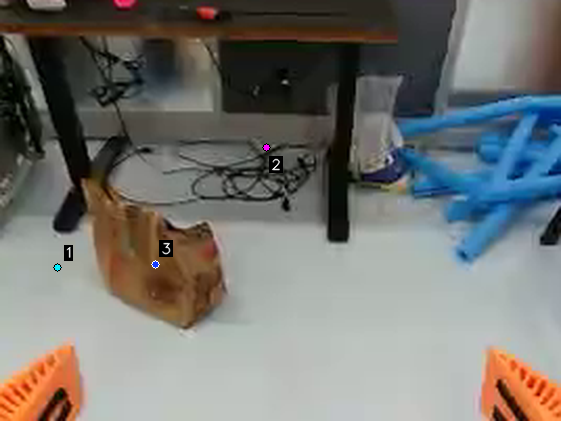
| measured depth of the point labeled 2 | 2.0 m |
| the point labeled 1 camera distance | 1.5 m |
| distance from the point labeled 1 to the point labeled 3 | 0.4 m |
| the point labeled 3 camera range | 1.2 m |
